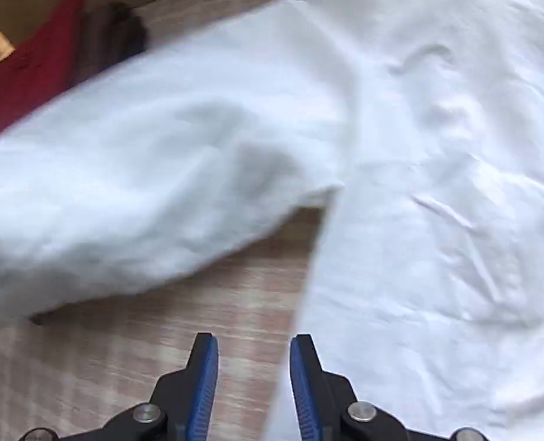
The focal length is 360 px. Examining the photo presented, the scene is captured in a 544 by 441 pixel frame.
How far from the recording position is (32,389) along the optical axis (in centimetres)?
22.6

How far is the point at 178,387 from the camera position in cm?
7.9

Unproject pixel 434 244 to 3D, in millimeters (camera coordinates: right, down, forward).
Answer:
(74, 10, 153)

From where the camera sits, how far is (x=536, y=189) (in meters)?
0.139

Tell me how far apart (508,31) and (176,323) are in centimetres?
26.3

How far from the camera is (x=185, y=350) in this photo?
194mm

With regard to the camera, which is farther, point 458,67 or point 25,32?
point 25,32

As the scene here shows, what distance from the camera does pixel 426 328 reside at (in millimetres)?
142

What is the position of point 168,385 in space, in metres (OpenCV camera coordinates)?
(-0.025, 0.040, 0.079)

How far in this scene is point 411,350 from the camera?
14.1 cm

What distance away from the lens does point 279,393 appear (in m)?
0.164

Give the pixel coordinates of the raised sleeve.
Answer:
(109, 204)

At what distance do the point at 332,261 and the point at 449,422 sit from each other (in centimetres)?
9.3

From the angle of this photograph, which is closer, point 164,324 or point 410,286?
point 410,286

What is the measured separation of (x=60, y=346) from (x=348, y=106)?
25.9 cm

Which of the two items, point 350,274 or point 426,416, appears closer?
point 426,416

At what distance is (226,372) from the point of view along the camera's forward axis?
0.595ft
